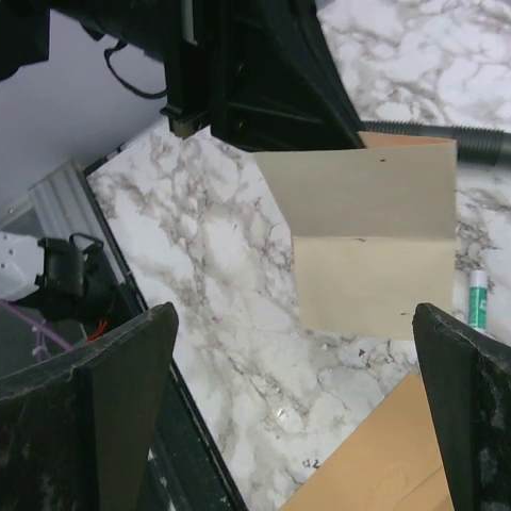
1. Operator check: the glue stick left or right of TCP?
right
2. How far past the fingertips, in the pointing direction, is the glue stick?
21.4 centimetres
